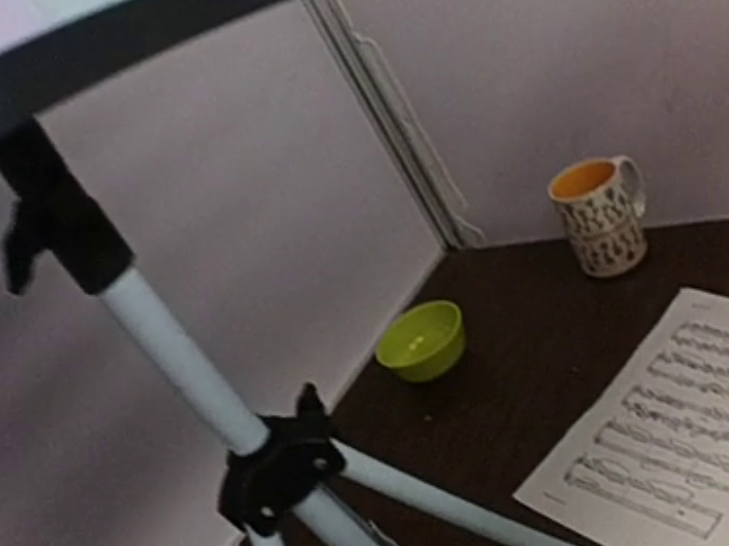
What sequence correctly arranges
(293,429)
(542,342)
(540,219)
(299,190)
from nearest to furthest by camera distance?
(293,429), (542,342), (299,190), (540,219)

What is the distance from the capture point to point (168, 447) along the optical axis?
0.70 m

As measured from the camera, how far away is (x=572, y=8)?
72.3 cm

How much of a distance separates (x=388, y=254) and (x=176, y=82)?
1.307 ft

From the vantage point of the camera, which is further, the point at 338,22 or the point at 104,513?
the point at 338,22

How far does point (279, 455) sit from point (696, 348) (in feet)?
1.55

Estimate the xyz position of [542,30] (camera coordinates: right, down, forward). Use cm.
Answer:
(21.6, -30.7, 76.4)

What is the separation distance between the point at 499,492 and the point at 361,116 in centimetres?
60.5

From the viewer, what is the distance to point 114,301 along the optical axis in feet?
0.77

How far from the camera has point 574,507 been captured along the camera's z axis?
1.675ft

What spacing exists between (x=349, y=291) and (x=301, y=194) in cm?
15.1

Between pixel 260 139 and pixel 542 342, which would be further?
pixel 260 139

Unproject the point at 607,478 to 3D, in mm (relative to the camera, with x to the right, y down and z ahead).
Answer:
(204, 177, 515)

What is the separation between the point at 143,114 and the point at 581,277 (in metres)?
0.56

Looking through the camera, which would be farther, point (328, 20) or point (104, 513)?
point (328, 20)

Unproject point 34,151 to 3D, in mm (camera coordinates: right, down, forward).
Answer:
(-117, -42, 210)

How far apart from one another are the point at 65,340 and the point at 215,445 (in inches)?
8.47

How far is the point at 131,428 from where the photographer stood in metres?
0.68

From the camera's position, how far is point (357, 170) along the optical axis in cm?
95.4

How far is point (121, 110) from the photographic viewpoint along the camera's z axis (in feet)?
2.33

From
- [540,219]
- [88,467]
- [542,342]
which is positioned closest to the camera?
[88,467]

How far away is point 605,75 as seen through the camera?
755mm

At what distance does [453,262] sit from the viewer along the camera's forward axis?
0.98 m
